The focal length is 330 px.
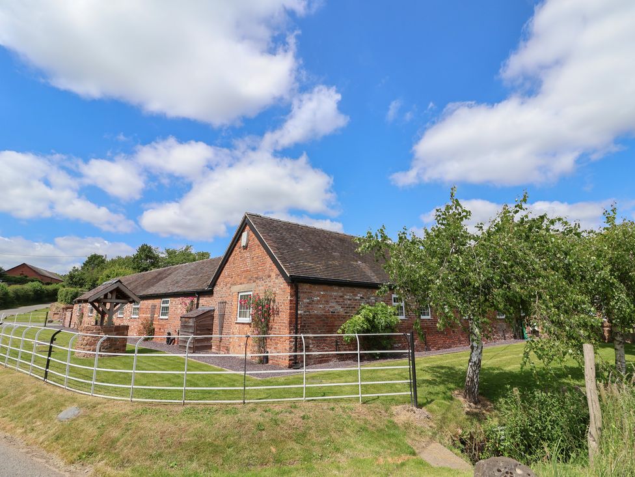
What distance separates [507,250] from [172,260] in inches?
2754

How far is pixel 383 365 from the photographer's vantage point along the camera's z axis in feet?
42.4

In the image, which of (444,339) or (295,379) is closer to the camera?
(295,379)

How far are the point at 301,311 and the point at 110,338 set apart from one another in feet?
31.2

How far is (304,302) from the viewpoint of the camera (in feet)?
45.0

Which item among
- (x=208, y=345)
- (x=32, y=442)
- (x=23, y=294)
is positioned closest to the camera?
(x=32, y=442)

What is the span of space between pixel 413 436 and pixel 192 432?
5006mm

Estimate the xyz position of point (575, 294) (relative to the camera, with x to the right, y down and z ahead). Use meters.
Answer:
(6.06, 1.32, 7.68)

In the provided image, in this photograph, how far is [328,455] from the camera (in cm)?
682

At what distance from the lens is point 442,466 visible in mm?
6734

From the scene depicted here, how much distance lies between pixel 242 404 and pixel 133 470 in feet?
8.52

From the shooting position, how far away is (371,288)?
52.5 feet

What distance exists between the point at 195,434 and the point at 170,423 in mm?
693

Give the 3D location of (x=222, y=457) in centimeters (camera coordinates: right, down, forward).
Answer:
(-190, 436, 652)

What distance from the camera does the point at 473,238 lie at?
9.02m

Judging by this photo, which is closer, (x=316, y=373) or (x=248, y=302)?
(x=316, y=373)

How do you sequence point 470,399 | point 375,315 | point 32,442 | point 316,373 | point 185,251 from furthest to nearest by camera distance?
point 185,251
point 375,315
point 316,373
point 470,399
point 32,442

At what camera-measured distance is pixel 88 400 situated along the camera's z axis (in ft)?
27.5

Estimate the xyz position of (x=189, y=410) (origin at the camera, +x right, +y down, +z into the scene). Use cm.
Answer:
(-301, 405, 769)

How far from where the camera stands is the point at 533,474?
192 inches

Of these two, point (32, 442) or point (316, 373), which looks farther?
point (316, 373)

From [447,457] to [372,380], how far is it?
11.9 ft

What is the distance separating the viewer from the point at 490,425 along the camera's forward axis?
27.7 feet
